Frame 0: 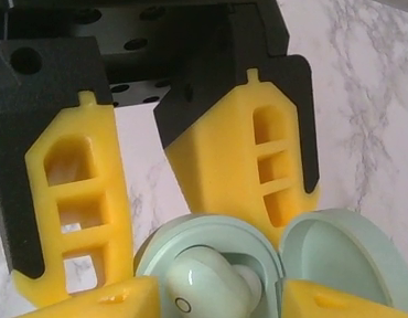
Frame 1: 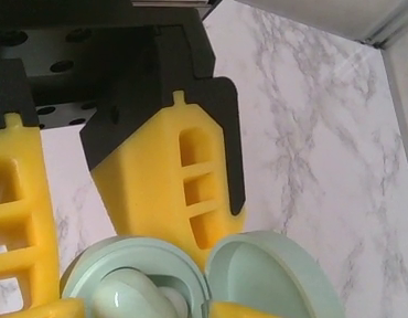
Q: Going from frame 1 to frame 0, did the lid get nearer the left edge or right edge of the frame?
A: right edge
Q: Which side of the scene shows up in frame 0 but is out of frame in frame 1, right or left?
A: left
